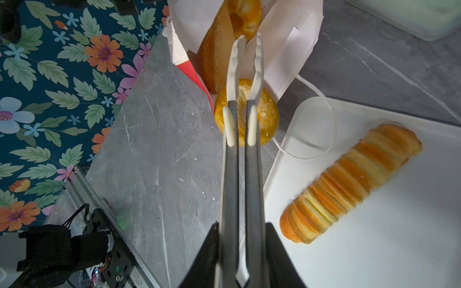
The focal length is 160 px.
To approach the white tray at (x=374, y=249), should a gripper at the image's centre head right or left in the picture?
right
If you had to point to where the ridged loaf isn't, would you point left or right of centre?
left
